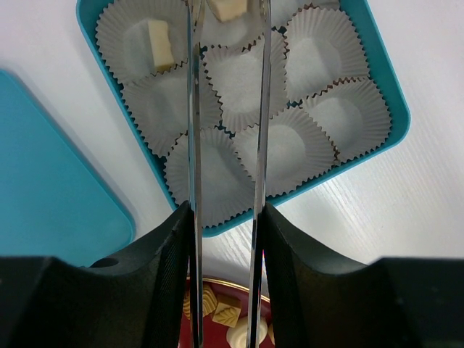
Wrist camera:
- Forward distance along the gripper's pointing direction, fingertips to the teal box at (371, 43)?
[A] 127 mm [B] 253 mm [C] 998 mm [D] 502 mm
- [A]
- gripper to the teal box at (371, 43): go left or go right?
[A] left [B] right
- [B]
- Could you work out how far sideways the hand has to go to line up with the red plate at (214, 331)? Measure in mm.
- Left 13 mm.
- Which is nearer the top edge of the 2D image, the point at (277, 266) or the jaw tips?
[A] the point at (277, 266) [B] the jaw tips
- [B]
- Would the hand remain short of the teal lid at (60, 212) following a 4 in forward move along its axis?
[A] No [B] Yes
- [A]
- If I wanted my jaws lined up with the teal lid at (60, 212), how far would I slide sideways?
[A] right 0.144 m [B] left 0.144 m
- [B]
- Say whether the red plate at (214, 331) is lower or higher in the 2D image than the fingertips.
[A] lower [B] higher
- [A]
